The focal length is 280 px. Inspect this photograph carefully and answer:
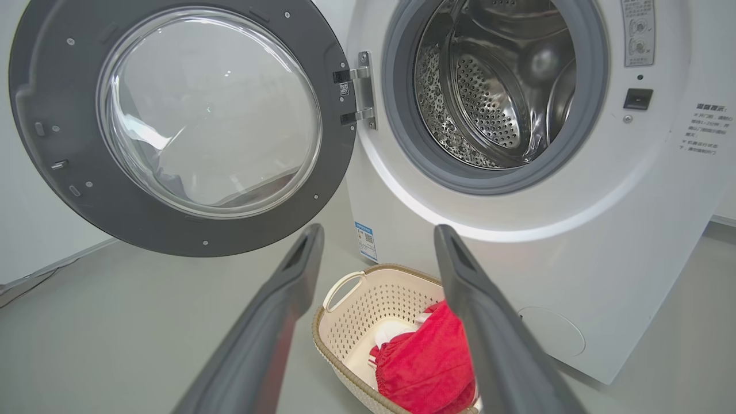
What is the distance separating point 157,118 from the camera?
0.35 metres

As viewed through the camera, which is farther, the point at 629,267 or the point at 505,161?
the point at 505,161

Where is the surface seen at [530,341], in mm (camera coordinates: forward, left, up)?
(67, -40, -27)

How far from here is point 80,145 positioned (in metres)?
0.32

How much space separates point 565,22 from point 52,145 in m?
0.61

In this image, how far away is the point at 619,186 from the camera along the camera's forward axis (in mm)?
308

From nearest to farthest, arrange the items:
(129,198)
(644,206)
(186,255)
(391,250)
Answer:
(644,206)
(129,198)
(186,255)
(391,250)

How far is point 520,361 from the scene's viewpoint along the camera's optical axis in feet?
0.20

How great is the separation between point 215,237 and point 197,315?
354 millimetres

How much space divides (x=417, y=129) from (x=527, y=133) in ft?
0.63

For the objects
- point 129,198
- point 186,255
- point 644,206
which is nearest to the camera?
point 644,206

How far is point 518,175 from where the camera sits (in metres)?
0.39

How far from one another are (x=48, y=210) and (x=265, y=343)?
3.884ft

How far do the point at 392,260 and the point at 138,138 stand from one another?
1.673 ft

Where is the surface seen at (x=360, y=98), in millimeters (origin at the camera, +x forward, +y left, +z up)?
(525, 11, 243)

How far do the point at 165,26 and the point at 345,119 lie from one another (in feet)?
0.88

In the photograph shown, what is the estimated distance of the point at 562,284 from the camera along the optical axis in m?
0.40

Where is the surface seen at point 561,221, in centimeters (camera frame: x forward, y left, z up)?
(37.5, -26.4, 1.0)

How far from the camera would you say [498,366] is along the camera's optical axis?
6.2 centimetres

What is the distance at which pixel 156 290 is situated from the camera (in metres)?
0.79

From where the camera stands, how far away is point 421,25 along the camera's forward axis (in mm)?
421

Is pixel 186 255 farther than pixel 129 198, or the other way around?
pixel 186 255

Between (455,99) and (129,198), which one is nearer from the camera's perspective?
(129,198)
